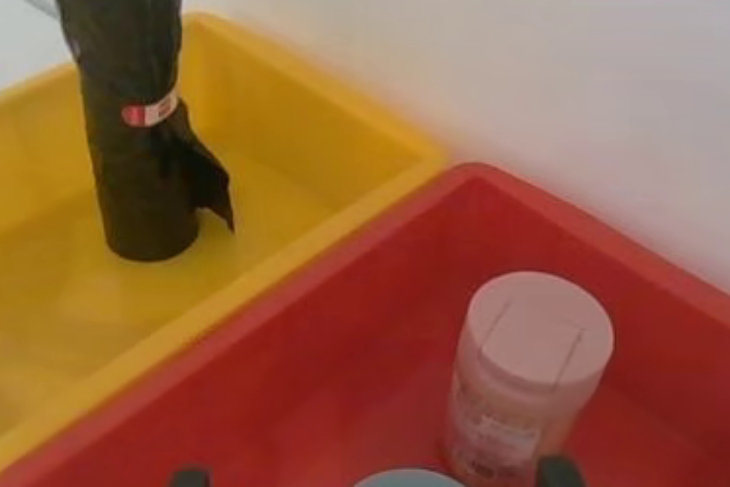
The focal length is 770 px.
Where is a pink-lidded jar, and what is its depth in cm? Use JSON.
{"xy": [537, 335], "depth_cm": 25.6}
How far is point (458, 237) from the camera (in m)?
0.349
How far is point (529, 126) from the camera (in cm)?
33.5
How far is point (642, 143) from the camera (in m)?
0.302
